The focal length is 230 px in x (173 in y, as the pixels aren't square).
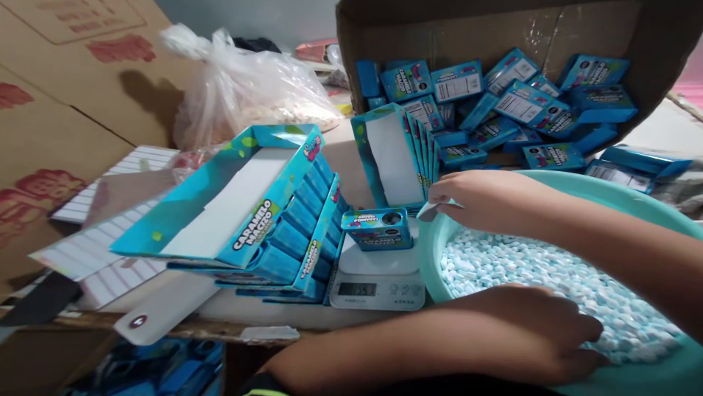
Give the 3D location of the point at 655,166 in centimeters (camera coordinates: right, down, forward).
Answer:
(49.9, -7.1, 29.3)

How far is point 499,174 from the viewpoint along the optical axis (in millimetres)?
198

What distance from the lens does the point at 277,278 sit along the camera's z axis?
0.24 m

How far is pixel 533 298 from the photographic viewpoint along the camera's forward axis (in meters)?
0.18

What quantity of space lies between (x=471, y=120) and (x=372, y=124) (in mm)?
208

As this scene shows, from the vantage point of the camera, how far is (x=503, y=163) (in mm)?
435

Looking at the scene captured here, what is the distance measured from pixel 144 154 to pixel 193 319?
51.0 cm

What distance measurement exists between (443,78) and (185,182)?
0.48 metres

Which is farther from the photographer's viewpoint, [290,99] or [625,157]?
[290,99]

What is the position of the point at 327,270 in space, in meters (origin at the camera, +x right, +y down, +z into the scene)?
(-0.031, 0.138, 0.350)

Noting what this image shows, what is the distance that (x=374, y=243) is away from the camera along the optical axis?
1.065ft

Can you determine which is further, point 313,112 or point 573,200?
point 313,112

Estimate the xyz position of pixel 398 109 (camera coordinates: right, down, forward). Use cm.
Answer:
(7.2, -17.7, 35.0)

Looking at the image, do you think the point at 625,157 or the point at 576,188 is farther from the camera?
the point at 625,157

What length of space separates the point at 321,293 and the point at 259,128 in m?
0.29

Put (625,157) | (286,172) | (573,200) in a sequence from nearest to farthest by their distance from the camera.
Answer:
(573,200) → (286,172) → (625,157)

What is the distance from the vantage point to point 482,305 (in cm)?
17.4

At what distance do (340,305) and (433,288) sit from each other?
0.516ft

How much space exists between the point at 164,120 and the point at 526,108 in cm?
87.5

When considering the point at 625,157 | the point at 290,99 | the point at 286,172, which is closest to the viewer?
the point at 286,172

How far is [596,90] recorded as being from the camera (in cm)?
35.0

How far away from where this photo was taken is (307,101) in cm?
67.2

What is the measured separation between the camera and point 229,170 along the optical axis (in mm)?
300
